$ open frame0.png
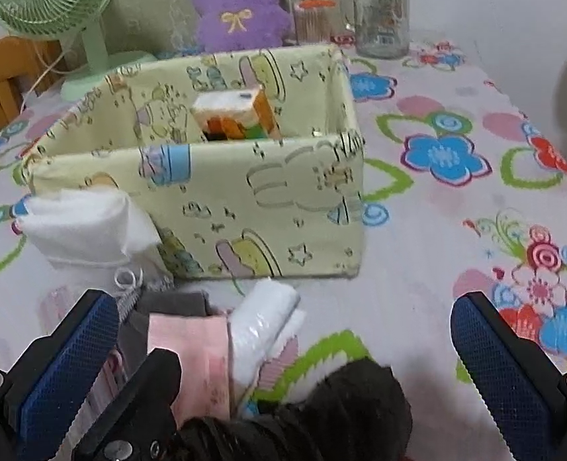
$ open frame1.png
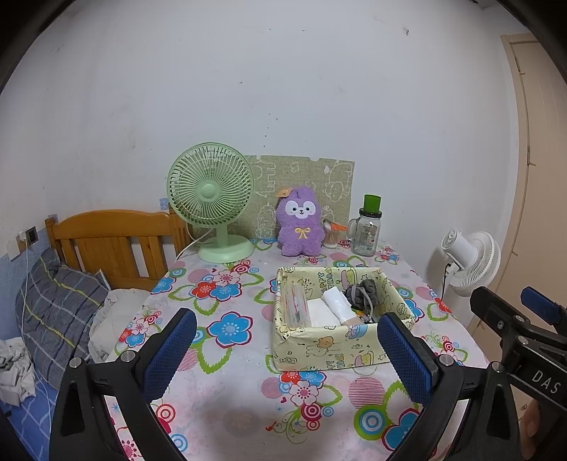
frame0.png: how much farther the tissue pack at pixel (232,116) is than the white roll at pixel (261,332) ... 6.5 cm
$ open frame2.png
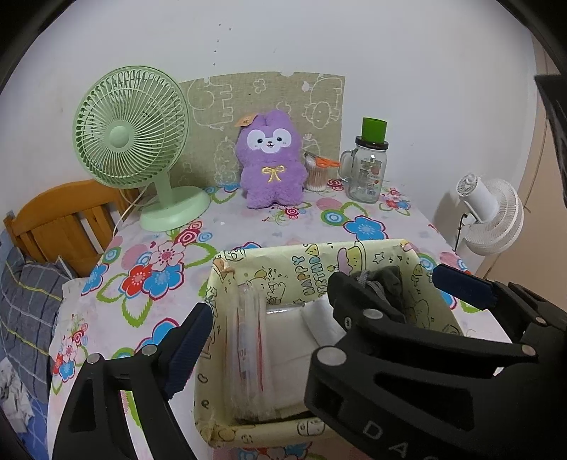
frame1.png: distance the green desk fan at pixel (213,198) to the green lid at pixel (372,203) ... 43.8 cm
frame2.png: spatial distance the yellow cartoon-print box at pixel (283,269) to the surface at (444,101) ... 69.7 cm
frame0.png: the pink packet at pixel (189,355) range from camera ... 18.3 cm
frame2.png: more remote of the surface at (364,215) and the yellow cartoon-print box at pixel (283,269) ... the surface at (364,215)
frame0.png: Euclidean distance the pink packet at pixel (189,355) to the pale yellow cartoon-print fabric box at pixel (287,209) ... 8.8 cm
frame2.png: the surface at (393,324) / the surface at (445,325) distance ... 12.5 cm
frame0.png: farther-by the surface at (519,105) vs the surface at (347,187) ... 50.4 cm
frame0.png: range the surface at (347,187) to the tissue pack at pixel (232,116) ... 11.7 cm
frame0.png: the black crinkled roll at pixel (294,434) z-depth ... 15.2 cm
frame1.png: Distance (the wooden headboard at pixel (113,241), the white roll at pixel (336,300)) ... 88.6 cm
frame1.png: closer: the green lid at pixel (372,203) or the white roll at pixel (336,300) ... the white roll
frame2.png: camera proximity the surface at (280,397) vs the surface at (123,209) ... the surface at (280,397)
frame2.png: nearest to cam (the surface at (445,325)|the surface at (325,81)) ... the surface at (445,325)
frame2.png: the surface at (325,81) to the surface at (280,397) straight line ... 56.8 cm
